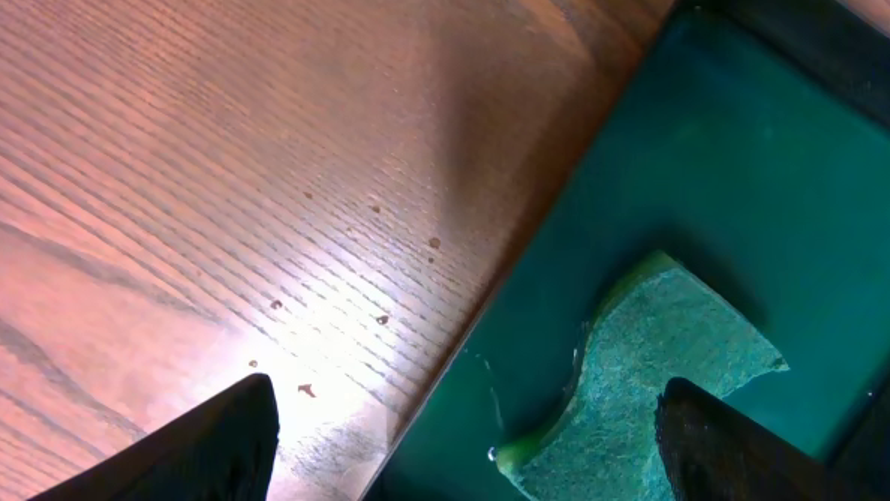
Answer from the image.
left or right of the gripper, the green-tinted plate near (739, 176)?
Right, that's it.
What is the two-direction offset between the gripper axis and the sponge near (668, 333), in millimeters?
It's 82 millimeters to the right and 51 millimeters down.
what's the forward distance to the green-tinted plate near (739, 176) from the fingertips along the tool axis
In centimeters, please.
Around 13.5 centimeters forward.
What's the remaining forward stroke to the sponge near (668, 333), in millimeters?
The sponge near (668, 333) is 88 millimeters ahead.
